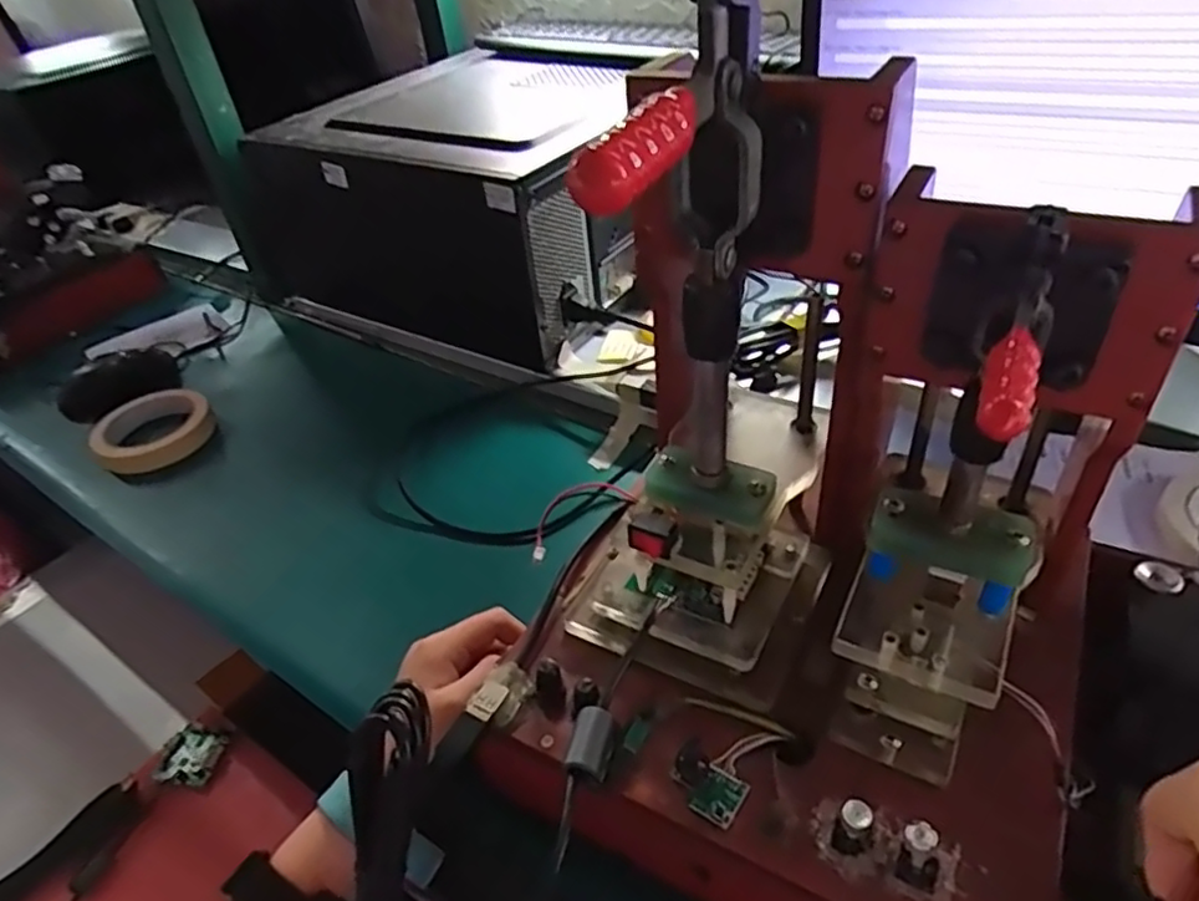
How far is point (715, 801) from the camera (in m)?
0.31
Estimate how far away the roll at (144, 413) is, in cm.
69.1
